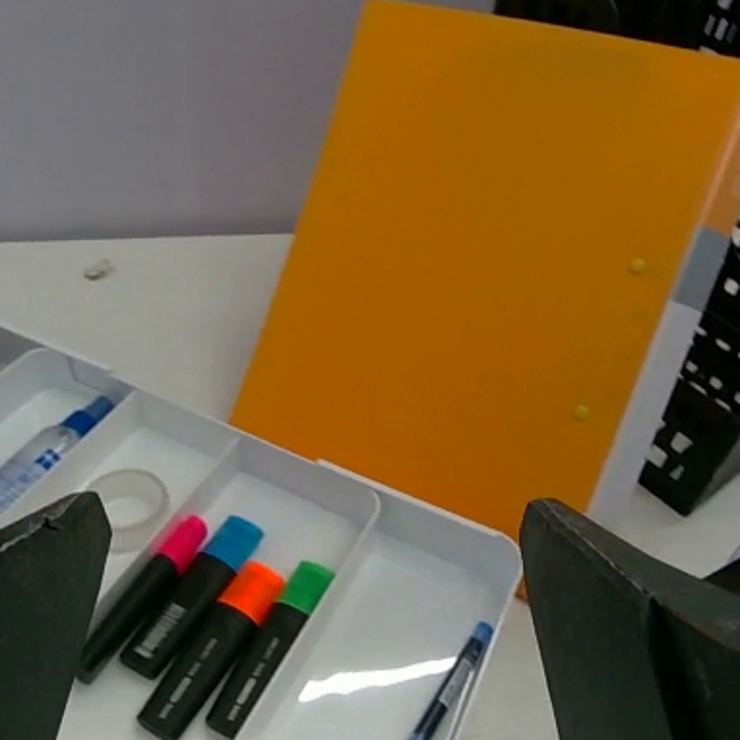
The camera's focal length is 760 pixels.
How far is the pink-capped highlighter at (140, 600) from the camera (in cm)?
40.3
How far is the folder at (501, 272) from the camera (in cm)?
42.9
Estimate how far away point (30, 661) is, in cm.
11.6
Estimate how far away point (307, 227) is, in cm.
49.1
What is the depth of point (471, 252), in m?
0.449
